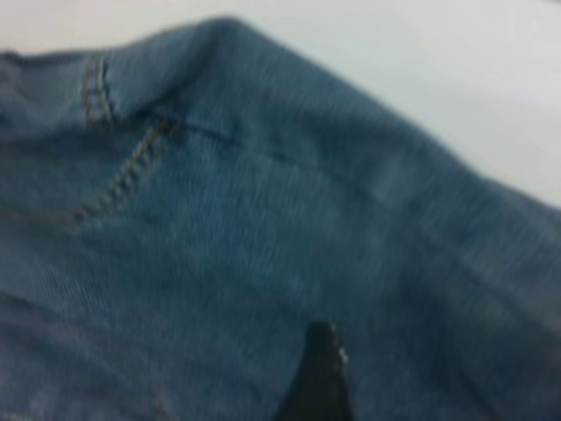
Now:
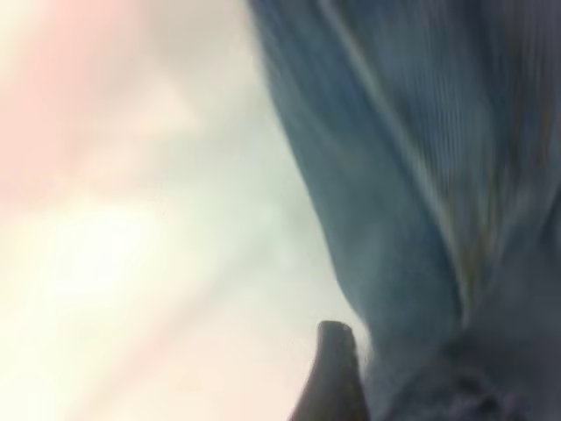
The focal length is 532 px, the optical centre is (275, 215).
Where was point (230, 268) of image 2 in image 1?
out of view
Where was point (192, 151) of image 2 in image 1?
out of view
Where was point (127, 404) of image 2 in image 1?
out of view
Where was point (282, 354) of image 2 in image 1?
out of view
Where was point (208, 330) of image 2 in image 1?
out of view
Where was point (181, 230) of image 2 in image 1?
out of view
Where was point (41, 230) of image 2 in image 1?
out of view
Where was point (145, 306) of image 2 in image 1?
out of view
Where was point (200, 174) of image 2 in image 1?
out of view
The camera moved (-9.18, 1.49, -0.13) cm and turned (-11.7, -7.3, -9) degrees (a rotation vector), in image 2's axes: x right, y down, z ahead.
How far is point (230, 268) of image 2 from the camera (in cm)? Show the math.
In image 1: out of view, so can't triangulate
Depth by eye ~ 24.6 cm
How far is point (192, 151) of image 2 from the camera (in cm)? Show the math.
In image 1: out of view, so can't triangulate
Depth by eye ~ 26.2 cm
